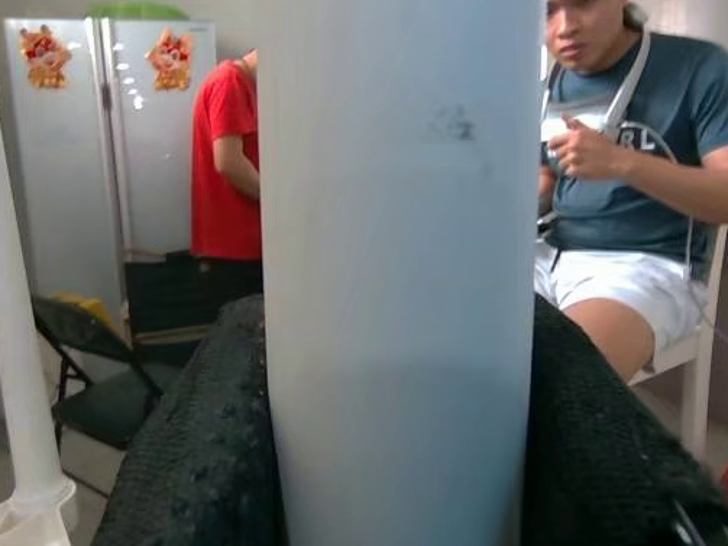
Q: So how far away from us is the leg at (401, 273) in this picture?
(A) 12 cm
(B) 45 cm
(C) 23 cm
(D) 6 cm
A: (D) 6 cm
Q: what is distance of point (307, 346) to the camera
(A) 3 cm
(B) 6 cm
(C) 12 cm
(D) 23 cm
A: (B) 6 cm
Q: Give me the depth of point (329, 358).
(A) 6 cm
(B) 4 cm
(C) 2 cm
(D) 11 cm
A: (A) 6 cm
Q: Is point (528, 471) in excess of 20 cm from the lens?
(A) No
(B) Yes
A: (A) No
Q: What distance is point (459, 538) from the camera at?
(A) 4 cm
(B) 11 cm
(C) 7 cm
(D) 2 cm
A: (C) 7 cm
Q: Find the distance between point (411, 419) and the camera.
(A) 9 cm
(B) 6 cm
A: (B) 6 cm
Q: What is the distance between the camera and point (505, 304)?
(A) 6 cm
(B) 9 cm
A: (A) 6 cm
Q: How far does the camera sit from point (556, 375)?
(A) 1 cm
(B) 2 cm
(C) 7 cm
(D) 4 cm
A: (C) 7 cm
